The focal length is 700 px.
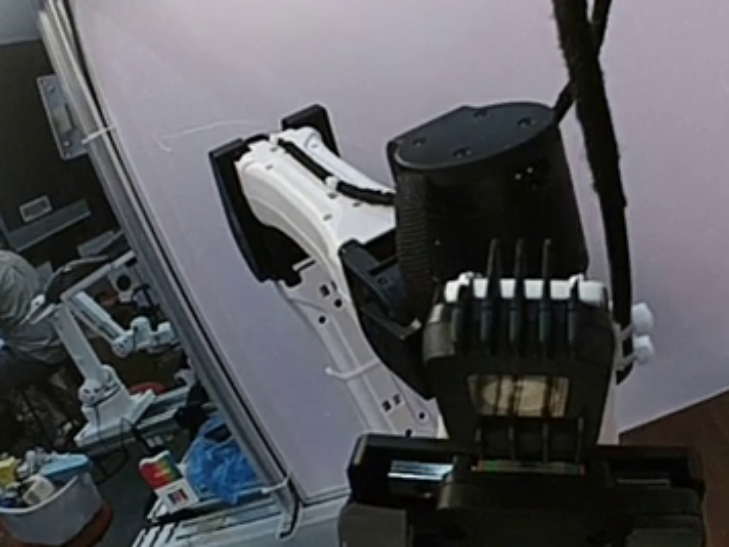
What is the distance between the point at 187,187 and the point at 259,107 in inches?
4.90

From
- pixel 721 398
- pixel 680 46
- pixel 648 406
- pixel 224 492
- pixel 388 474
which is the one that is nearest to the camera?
pixel 388 474

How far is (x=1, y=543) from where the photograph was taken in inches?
109.10

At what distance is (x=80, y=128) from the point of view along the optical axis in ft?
2.474

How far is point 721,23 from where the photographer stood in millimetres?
622

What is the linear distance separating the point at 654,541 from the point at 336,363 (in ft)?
1.361

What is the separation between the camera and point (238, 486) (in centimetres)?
96.6

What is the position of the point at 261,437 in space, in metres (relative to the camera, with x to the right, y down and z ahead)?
(-0.132, 0.203, 0.849)

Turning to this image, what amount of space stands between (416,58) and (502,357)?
2.011 feet

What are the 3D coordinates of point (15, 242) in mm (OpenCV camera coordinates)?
(-421, -31, 767)

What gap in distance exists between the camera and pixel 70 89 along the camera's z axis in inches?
29.22

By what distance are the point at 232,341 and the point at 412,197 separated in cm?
62.2

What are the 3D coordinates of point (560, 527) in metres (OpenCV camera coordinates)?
(0.048, 0.066, 0.166)

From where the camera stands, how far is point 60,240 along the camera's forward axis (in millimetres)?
821

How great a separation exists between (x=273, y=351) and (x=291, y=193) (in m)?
0.429

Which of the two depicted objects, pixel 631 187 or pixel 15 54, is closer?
pixel 631 187

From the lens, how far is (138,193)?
2.542 feet

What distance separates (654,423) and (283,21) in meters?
0.593

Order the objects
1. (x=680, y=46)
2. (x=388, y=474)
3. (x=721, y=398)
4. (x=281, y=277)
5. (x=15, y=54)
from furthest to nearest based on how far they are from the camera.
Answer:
(x=15, y=54)
(x=721, y=398)
(x=680, y=46)
(x=281, y=277)
(x=388, y=474)

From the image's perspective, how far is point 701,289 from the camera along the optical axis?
711 mm

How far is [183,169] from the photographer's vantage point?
2.503 ft

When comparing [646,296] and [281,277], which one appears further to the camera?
[646,296]

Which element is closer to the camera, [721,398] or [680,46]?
[680,46]
